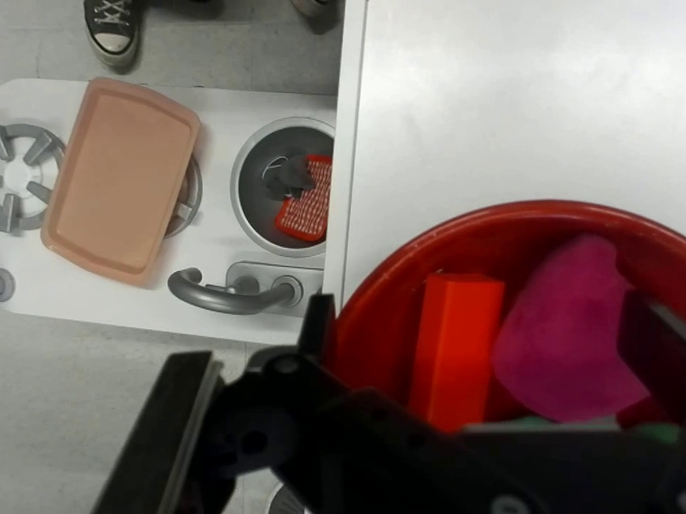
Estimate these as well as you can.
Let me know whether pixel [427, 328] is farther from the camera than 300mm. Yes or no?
no

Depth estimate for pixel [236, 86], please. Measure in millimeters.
1090mm

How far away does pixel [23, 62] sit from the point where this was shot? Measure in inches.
47.0in

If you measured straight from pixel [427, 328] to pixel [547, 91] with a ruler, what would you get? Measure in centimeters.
11.3cm

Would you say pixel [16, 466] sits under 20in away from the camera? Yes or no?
no

